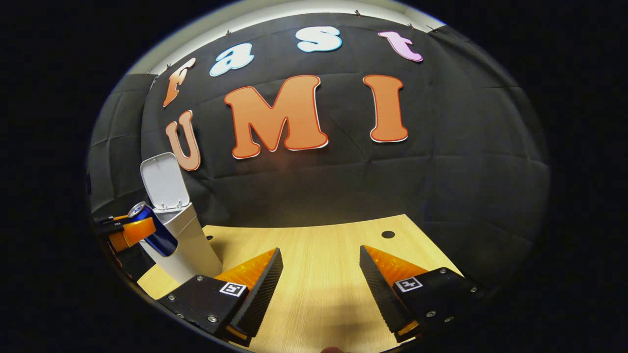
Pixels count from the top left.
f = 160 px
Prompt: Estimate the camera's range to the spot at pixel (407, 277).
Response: About 73 millimetres from the camera.

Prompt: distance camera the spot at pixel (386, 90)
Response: Looks like 459 millimetres.

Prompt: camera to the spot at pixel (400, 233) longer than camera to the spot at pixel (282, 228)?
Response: nope

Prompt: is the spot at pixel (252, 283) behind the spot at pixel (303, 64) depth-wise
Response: nope

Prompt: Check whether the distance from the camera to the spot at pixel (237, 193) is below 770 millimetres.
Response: yep

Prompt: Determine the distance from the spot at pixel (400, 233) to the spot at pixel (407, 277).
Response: Estimated: 539 millimetres.

